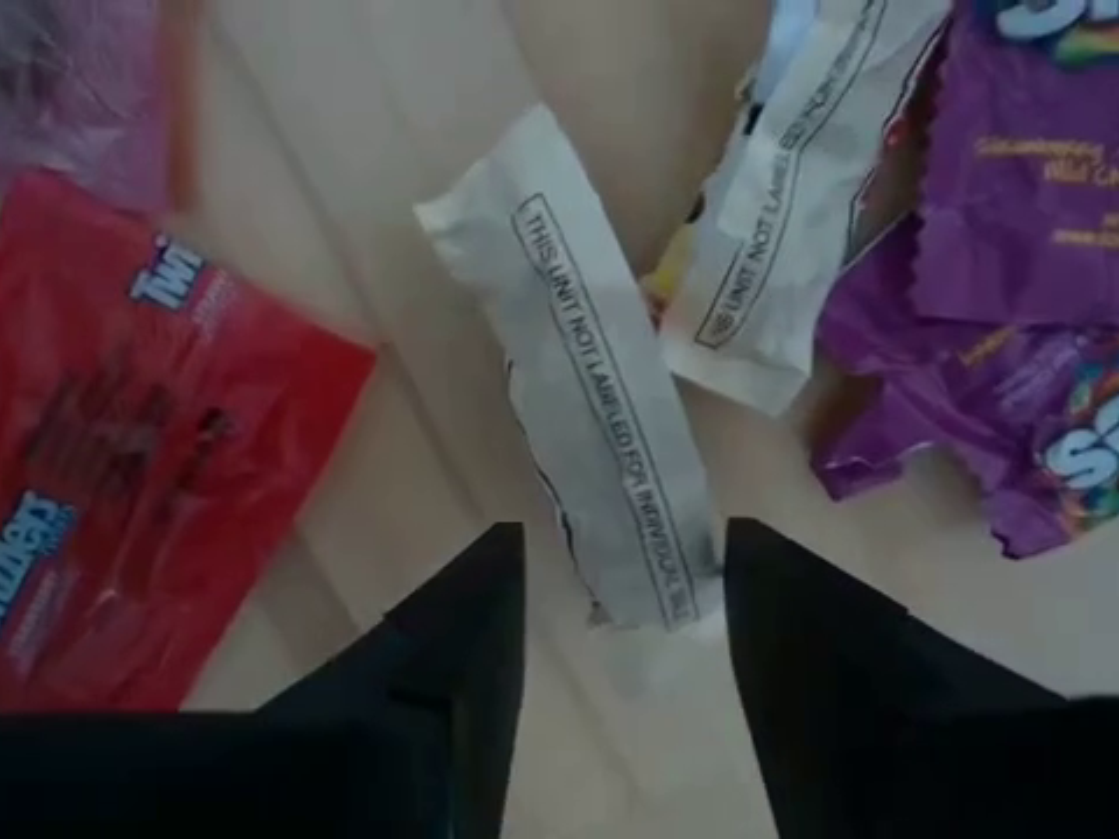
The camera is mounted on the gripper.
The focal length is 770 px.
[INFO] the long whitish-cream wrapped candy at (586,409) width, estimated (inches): 0.8
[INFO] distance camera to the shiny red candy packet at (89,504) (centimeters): 11.1
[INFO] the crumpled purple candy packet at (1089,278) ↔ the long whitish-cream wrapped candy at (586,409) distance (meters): 0.079
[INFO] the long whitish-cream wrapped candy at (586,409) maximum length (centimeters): 7.0
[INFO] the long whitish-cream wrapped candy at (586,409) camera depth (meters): 0.100
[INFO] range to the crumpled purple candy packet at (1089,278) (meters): 0.112
